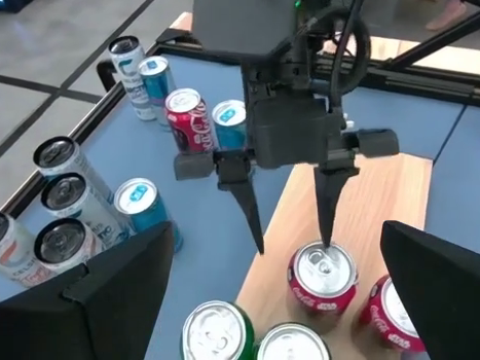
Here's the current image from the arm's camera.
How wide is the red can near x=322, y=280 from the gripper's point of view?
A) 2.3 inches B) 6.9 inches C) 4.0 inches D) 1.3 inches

A) 2.3 inches

